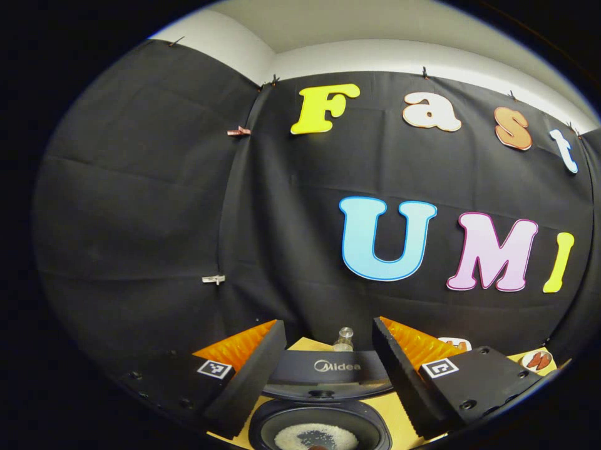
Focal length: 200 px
Point (181, 229) further away than point (251, 313)? (yes/no)

No

For this image, determine the depth of point (189, 350).

About 61.8 centimetres

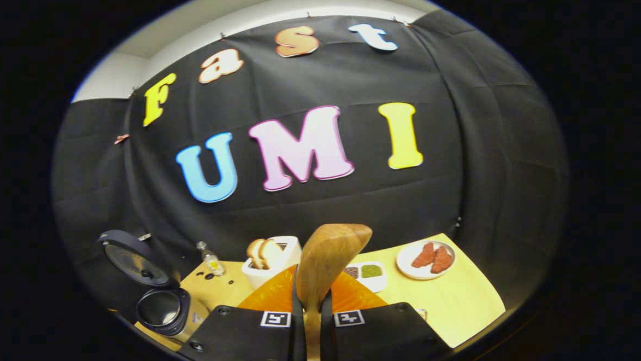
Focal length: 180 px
For this image, determine the depth of point (382, 129).

About 64.6 centimetres

